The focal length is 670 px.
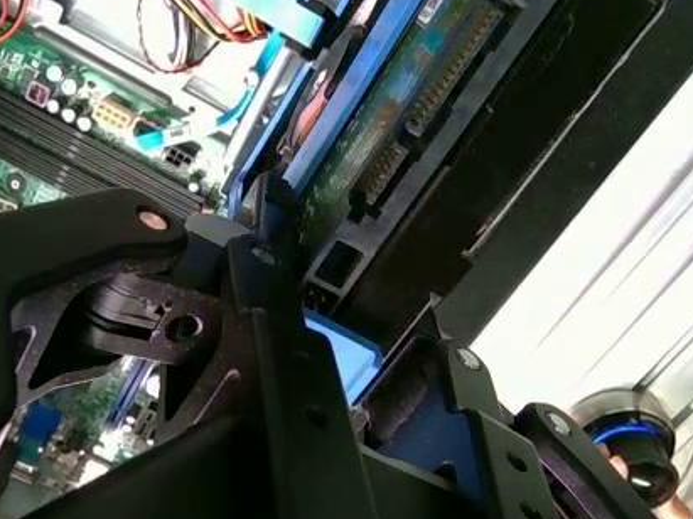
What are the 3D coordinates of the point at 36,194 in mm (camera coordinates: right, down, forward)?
(-177, -37, 366)

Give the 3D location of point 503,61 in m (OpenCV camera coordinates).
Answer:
(0.026, -0.033, 0.117)

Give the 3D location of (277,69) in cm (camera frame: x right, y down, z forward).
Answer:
(-2.3, -6.1, 21.8)

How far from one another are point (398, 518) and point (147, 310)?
0.049 m

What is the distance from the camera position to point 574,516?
10.9cm

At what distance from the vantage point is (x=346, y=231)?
0.127m

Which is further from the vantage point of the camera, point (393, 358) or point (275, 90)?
point (275, 90)

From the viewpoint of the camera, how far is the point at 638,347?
0.441m

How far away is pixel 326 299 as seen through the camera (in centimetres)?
13.3

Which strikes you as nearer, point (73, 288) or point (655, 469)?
point (73, 288)

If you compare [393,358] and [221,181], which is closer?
[393,358]

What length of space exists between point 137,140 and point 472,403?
24.7 cm

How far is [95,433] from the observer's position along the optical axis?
0.436 metres

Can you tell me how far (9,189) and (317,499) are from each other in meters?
0.355

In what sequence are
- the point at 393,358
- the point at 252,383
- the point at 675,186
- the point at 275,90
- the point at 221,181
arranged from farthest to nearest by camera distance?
1. the point at 675,186
2. the point at 221,181
3. the point at 275,90
4. the point at 393,358
5. the point at 252,383

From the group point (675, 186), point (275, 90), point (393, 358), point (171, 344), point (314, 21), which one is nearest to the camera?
point (171, 344)

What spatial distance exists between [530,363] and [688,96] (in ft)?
0.588

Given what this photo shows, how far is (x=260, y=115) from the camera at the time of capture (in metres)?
0.223

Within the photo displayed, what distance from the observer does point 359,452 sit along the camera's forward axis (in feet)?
0.267

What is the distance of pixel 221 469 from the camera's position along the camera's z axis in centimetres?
7.6

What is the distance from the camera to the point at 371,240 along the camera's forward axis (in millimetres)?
128

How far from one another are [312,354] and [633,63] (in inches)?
5.88

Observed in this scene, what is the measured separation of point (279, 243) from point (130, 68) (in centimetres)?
26.0
